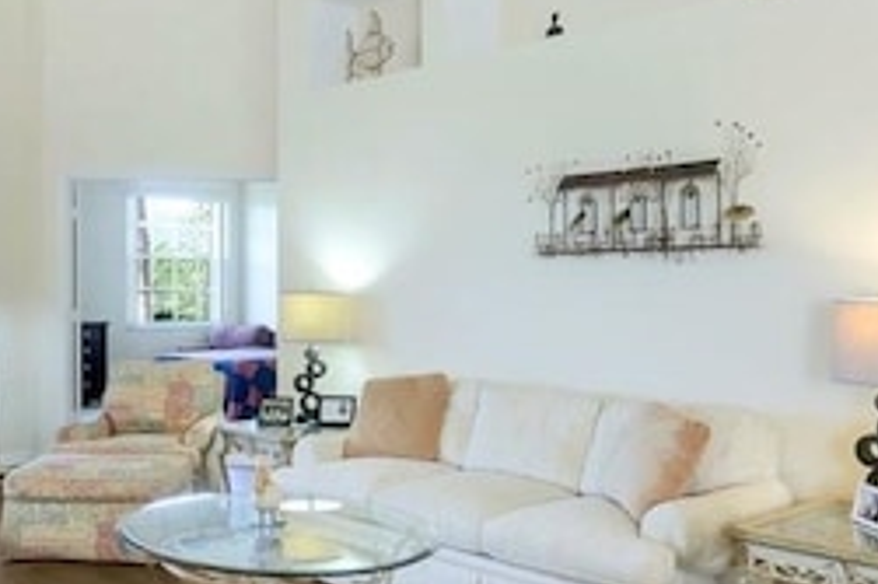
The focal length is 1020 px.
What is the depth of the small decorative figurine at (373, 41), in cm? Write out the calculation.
Opposite edges: (371, 10), (370, 77)
Actual span: about 38.1 cm
Span in the image = sqrt((371 - 370)^2 + (77 - 10)^2) = 67 px
Depth = focal length * actual span / span in the image = 1020 * 38.1 / 67 = 580.0 cm
